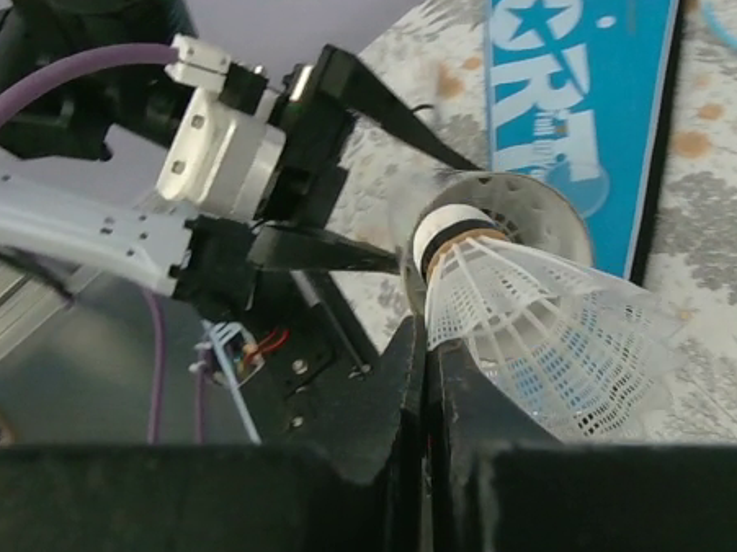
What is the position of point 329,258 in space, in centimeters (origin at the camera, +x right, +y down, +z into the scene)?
(-2.0, -0.9, 34.2)

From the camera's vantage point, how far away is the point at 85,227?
562mm

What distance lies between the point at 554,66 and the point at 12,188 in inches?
20.45

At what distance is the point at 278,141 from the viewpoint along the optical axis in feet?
0.852

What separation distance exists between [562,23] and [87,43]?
0.527m

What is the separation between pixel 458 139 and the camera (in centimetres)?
68.6

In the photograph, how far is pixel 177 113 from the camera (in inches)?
13.53

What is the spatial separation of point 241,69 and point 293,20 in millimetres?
612

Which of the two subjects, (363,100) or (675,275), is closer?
(363,100)

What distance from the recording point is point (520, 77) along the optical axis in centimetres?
66.3

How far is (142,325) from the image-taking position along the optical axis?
80.5 cm

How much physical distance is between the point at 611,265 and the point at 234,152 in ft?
1.224

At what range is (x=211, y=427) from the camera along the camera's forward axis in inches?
27.16

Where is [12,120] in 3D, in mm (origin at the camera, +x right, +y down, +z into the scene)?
(-184, -81, 345)

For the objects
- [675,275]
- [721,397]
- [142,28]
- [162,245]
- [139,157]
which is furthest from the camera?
[139,157]

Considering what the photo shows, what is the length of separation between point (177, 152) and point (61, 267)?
2.391 ft

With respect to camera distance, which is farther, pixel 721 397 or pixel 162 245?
pixel 162 245

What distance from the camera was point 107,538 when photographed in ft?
0.107

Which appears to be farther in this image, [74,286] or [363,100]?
[74,286]

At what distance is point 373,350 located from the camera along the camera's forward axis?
11.6 centimetres

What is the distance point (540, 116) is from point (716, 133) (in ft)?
0.552

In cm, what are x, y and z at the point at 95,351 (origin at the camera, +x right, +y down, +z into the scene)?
(-33.3, 9.2, 82.6)

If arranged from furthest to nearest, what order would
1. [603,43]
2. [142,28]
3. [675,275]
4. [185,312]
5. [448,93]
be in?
[185,312]
[448,93]
[603,43]
[675,275]
[142,28]
